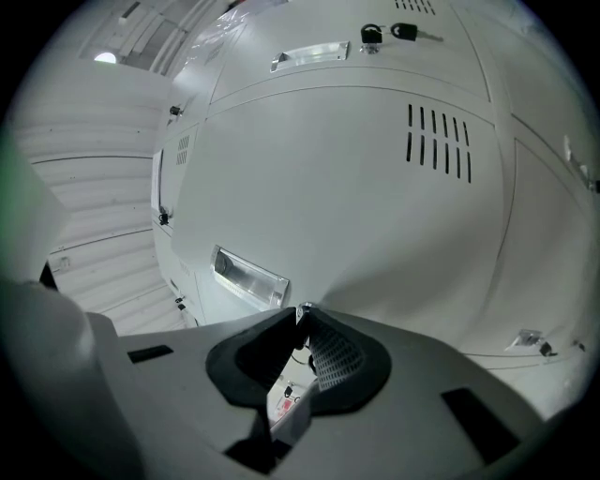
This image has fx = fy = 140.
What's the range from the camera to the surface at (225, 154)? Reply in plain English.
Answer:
Its depth is about 167mm.
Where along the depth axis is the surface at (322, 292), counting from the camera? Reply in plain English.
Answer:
The surface at (322, 292) sits about 144mm away.
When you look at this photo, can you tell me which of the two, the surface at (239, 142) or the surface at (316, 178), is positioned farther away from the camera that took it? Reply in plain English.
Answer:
The surface at (239, 142) is deeper.
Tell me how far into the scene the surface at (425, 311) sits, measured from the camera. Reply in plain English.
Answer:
106mm or so.
